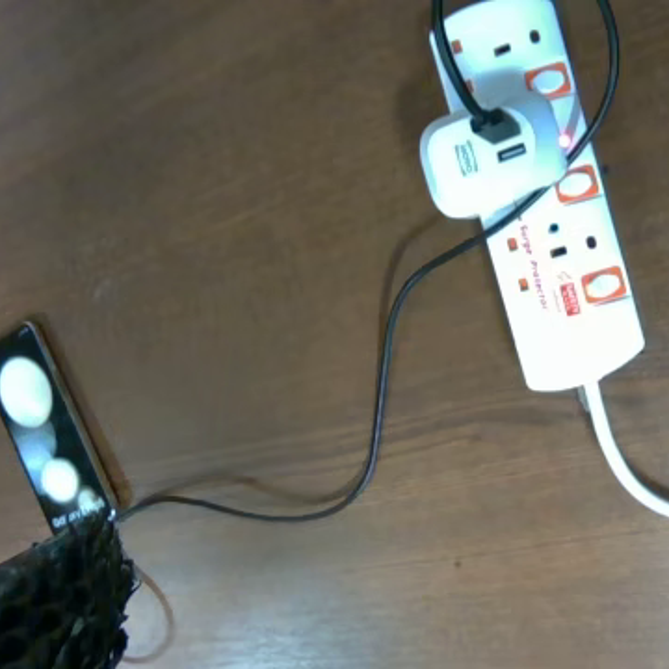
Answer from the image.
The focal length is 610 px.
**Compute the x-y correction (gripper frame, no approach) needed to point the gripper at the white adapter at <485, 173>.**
Right 3.2 centimetres, up 2.0 centimetres

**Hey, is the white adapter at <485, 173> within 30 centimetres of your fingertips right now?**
Yes

